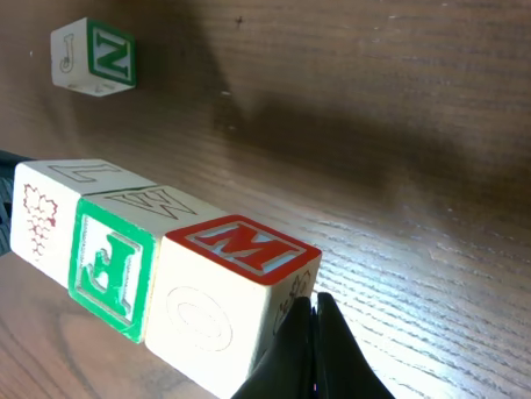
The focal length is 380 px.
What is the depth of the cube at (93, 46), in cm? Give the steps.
Physical span ≈ 4.0 cm
Opposite edges: (93, 20), (93, 94)
Span in pixels = 94 − 20 = 74 px
Distance from the camera = focal length × physical span / span in pixels = 380 × 4.0 / 74 = 20.5 cm
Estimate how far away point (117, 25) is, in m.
0.219
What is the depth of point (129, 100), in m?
0.215
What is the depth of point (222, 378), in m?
0.087
